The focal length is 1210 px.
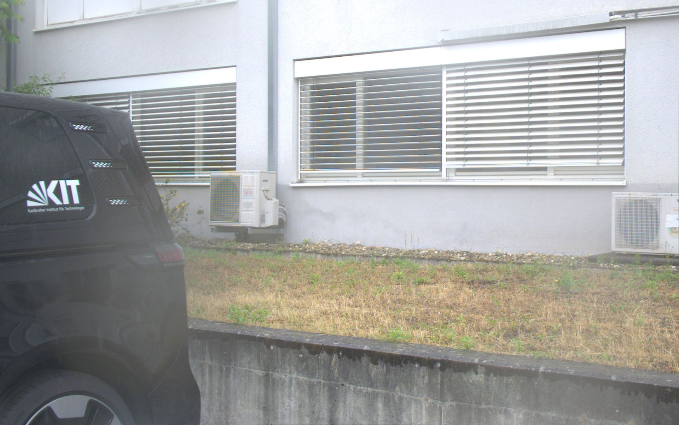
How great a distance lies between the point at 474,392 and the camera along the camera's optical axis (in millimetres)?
5472

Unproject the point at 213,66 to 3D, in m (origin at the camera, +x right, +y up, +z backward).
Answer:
(-1.52, 1.74, -14.93)

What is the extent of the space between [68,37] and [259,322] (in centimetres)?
1093

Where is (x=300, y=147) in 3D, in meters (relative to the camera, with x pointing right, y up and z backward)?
(-0.42, 0.70, -13.97)

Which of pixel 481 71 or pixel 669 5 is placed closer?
pixel 669 5

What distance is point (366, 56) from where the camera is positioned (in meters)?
13.3

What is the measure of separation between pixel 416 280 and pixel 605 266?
1.87 m

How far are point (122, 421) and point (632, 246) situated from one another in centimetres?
664

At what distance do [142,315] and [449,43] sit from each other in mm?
7814

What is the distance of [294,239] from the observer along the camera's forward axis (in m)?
14.0

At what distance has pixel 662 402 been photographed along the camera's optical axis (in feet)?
15.9

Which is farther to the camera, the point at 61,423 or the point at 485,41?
the point at 485,41

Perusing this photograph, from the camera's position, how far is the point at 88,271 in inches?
192

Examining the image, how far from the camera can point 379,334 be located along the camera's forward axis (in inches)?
267

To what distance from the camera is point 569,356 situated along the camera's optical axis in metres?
5.87

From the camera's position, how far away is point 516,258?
11.7m

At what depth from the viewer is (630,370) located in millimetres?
5467

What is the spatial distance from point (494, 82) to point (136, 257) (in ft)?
24.8

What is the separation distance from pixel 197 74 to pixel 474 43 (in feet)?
14.3

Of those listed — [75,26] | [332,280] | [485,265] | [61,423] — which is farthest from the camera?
[75,26]

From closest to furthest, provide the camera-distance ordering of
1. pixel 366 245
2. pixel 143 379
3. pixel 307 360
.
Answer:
pixel 143 379 → pixel 307 360 → pixel 366 245

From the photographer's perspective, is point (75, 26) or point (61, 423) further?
point (75, 26)

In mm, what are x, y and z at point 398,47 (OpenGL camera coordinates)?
(653, 1692, -12883)
